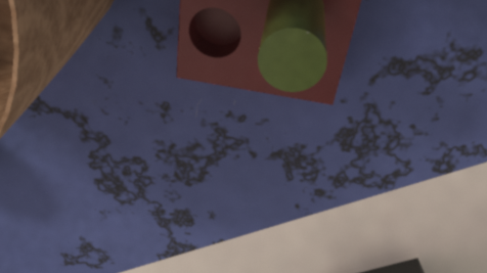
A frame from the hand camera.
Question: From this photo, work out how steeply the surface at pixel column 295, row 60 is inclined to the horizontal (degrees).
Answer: 0°.

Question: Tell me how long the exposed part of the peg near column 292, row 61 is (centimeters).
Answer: 6 centimetres.

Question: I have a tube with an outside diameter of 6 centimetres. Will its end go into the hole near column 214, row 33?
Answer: No.

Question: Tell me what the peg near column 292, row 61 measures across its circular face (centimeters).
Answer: 3 centimetres.

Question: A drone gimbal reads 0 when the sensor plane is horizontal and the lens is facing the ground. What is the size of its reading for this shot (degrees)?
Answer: 35°.

